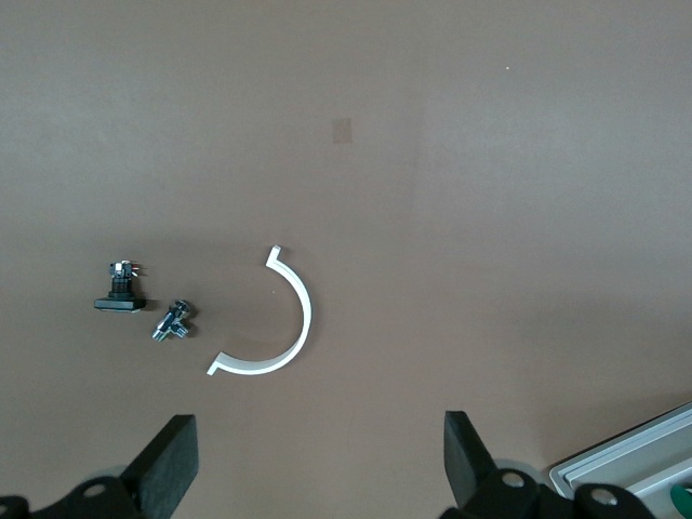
- Camera-to-counter @ x=486, y=162 range?
- 20.7 in.
- What depth does the camera see pixel x=638, y=244 at?
- 21.6 in.
- is pixel x=304, y=313 closer than 53 in to the camera
- Yes.
- If you measured straight from the counter @ x=486, y=162 to pixel x=270, y=157 with a ruler, what would you get?
- 10.6 in.
- What is the depth value of pixel x=11, y=186?
- 20.5 in.
